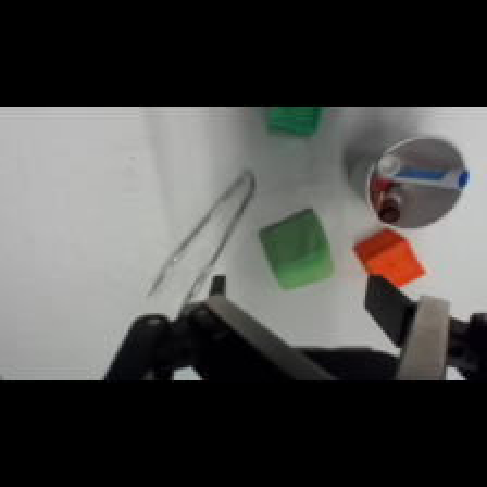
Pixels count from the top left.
[INFO] range the orange block at (388, 257) to the green block at (296, 248) (centimeters): 12
[INFO] required jaw opening for the green block at (296, 248) (centimeters): 8
[INFO] the green block at (296, 248) vs the white cup closest: white cup
